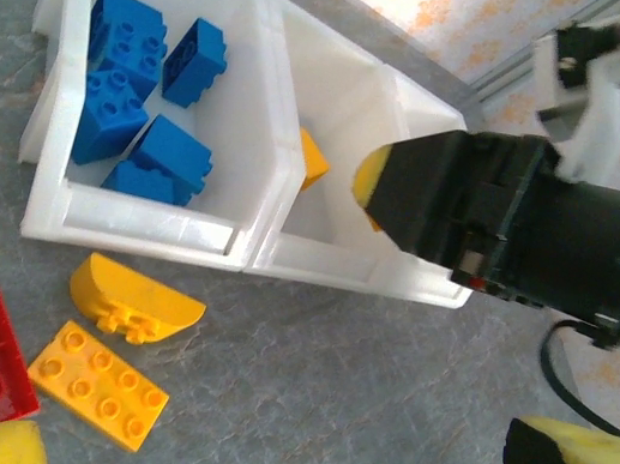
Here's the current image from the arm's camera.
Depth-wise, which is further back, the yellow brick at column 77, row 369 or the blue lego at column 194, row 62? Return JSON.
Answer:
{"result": "blue lego"}
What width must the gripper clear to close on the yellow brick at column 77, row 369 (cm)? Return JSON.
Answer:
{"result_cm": 3.1}
